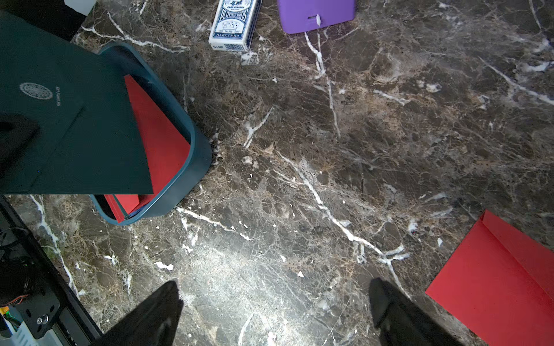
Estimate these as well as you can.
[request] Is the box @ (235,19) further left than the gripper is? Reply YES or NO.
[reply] YES
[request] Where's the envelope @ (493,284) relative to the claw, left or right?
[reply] right
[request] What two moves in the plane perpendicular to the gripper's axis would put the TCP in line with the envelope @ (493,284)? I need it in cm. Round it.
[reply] right 23 cm, then down 10 cm
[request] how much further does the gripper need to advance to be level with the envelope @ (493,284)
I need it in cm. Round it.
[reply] around 8 cm
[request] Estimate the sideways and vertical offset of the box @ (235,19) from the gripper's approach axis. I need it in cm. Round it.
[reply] left 6 cm, then up 16 cm
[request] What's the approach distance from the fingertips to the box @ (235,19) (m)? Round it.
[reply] around 0.32 m
